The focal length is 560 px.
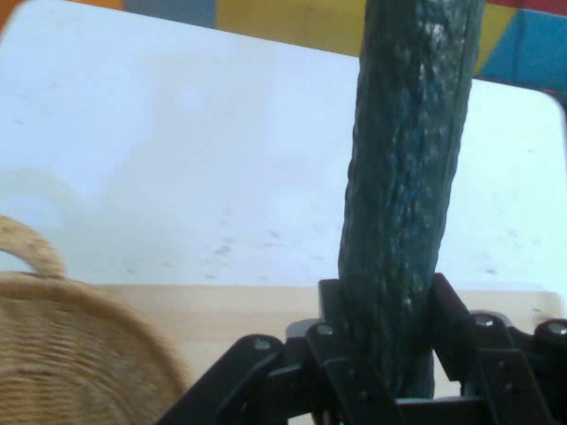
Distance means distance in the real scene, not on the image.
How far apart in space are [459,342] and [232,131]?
418 millimetres

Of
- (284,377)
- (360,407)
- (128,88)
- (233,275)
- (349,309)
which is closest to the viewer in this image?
(360,407)

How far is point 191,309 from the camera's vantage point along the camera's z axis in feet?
1.425

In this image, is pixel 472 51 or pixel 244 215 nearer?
pixel 472 51

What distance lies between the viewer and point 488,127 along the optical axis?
0.581m

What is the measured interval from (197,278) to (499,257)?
0.869 ft

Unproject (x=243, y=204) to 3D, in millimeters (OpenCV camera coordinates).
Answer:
(-35, -7, 496)

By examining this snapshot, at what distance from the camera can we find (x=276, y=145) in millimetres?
533

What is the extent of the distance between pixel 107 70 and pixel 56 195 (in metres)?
0.143

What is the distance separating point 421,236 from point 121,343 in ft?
0.877

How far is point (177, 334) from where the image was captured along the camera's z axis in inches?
16.64

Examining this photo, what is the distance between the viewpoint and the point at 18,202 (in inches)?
18.34

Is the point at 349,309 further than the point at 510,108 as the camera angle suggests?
No

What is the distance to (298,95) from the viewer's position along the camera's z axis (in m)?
0.567

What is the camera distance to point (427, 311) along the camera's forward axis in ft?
0.526

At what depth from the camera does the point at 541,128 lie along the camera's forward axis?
1.939 ft

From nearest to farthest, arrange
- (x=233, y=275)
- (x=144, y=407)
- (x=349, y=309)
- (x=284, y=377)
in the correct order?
(x=284, y=377)
(x=349, y=309)
(x=144, y=407)
(x=233, y=275)

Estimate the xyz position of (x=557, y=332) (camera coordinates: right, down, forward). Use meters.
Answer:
(0.067, 0.030, 0.141)

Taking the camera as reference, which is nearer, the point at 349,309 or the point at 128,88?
the point at 349,309

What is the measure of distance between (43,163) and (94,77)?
10.4cm

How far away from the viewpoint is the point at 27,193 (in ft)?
1.545

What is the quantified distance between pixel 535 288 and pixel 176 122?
0.353 meters

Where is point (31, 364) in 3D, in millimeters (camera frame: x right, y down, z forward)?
(-170, 103, 384)
